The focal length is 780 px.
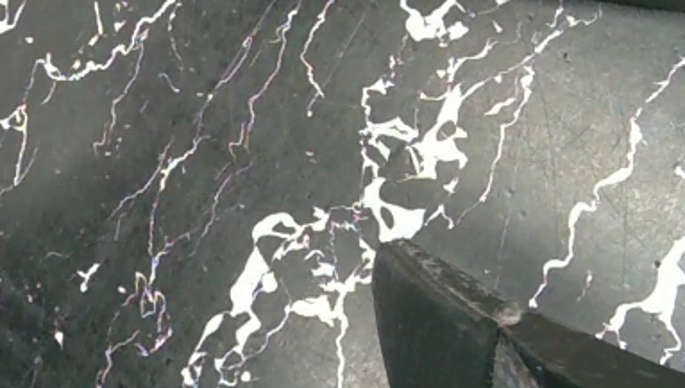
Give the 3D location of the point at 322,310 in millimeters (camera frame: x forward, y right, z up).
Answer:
(341, -10, -50)

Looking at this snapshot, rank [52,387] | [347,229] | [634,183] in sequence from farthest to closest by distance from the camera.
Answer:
[52,387] → [347,229] → [634,183]

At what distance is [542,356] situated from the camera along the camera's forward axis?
0.093m

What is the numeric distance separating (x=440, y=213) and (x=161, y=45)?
0.150m

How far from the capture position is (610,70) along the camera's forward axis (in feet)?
1.045

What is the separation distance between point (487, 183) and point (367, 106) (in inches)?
2.29

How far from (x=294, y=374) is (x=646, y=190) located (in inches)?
6.21

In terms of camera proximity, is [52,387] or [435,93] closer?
[435,93]

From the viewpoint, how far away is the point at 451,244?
330 millimetres

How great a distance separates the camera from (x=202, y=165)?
0.354m

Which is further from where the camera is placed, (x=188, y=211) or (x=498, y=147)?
(x=188, y=211)

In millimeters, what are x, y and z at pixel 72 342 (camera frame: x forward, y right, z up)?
(366, -132, -73)

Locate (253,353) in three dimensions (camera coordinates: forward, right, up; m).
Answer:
(0.347, -0.041, -0.071)

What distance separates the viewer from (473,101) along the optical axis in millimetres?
329

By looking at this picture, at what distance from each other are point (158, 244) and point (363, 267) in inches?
3.81

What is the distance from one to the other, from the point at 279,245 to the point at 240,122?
0.191 ft

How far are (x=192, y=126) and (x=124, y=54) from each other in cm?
5.1

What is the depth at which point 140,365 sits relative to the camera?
0.359m

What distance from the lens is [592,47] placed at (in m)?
0.320

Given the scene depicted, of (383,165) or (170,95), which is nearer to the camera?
(383,165)

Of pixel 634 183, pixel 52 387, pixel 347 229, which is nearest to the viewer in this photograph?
pixel 634 183

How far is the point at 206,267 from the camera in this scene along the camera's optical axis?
353 millimetres

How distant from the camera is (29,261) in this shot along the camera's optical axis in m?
0.373
